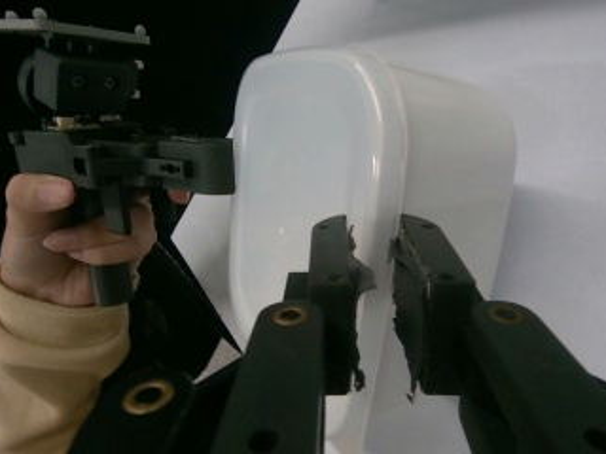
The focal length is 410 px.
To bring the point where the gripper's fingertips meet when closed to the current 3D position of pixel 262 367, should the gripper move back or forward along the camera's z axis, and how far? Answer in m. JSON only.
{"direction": "back", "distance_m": 0.053}

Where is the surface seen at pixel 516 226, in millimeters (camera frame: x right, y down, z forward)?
(89, 0, 164)

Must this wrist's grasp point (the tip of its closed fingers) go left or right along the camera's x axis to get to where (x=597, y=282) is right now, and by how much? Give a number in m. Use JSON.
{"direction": "right", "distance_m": 0.082}

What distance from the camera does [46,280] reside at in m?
0.280

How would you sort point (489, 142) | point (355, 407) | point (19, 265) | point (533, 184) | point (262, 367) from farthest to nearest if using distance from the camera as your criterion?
point (19, 265)
point (533, 184)
point (489, 142)
point (355, 407)
point (262, 367)

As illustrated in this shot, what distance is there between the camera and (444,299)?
7.1cm

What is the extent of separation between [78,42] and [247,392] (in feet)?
0.820

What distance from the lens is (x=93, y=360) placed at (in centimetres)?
30.3

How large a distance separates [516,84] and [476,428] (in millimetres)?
178

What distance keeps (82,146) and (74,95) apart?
0.058 meters

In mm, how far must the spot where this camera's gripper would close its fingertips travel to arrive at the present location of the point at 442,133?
38

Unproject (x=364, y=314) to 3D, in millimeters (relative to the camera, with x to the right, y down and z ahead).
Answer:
(15, 22, 100)

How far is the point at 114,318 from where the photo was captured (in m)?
0.303

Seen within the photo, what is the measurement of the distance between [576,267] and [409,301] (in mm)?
95

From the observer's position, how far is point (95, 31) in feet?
0.768

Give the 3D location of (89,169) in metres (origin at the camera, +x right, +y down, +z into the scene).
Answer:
(-0.100, -0.027, 0.203)

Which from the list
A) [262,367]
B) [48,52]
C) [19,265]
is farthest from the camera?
[19,265]

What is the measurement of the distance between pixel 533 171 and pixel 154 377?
16.6cm

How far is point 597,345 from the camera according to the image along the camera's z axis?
0.413 feet

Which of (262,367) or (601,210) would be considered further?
(601,210)

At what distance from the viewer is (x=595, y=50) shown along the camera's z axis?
0.537 ft

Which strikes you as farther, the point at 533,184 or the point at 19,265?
the point at 19,265

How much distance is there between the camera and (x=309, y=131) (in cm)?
14.2

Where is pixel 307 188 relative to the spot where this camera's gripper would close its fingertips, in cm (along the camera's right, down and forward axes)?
(-1.7, -2.1, 4.0)

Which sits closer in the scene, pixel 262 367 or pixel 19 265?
pixel 262 367

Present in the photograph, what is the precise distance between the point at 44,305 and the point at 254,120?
0.677 feet

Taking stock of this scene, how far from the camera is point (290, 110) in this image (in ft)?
0.513
